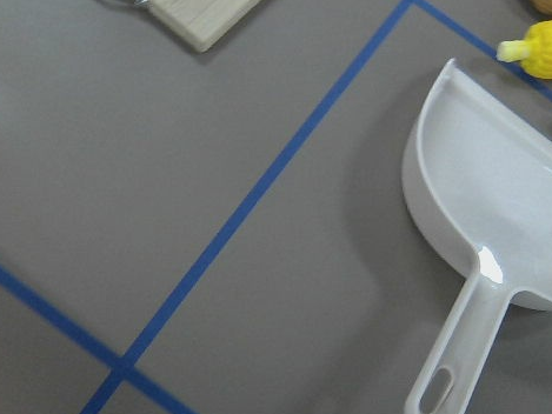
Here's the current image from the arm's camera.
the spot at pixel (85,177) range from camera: 415 mm
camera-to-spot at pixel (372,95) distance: 472 mm
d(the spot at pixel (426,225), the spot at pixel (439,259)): 41 mm
